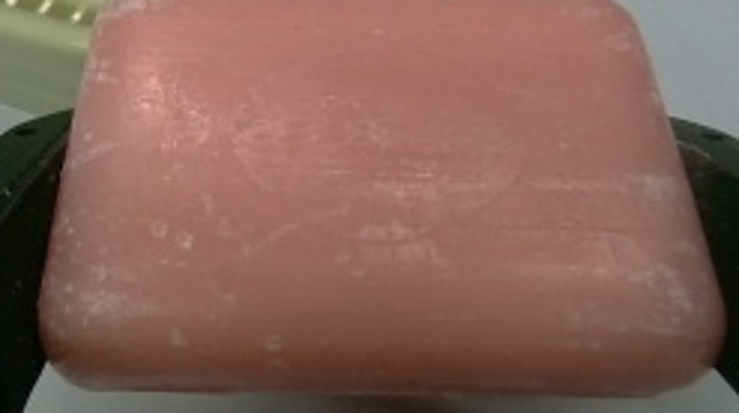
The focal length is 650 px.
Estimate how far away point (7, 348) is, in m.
0.07
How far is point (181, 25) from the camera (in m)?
0.08
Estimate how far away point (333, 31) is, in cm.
8.1
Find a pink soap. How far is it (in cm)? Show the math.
Location: (378, 210)
Edge pixels: (62, 185), (688, 193)
Size in the image = sqrt((688 - 62)**2 + (193 - 185)**2) = 626 px
Actual size ~ 7.0 cm
Depth = focal length * actual size / size in the image = 650 * 7.0 / 626 = 7.3 cm
